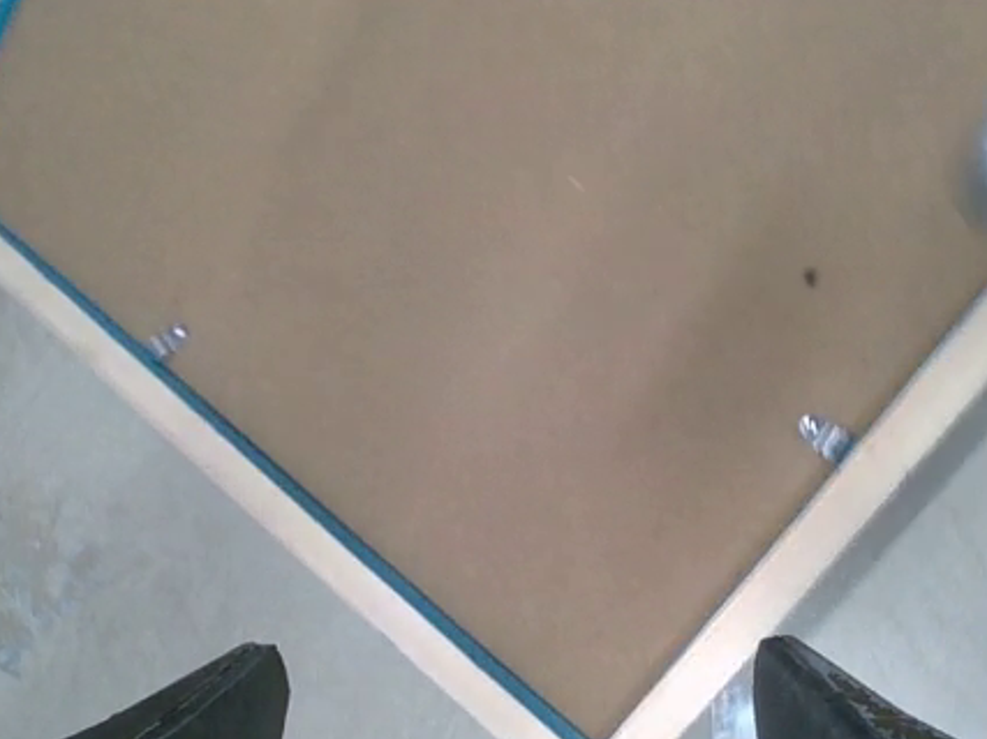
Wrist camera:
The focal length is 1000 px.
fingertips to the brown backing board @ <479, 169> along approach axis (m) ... 0.195
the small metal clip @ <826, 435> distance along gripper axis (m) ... 0.112
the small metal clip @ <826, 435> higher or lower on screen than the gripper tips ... higher
